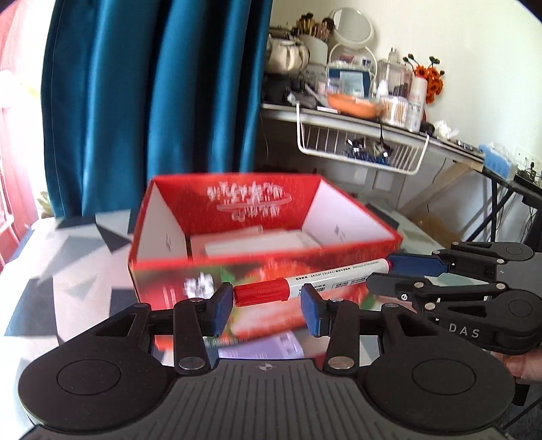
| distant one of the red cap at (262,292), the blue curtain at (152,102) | blue curtain |
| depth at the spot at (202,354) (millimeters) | 64 |
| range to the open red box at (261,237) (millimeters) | 422 |
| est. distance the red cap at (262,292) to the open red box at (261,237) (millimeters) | 271 |
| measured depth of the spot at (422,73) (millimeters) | 714 |
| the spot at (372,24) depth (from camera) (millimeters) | 778 |
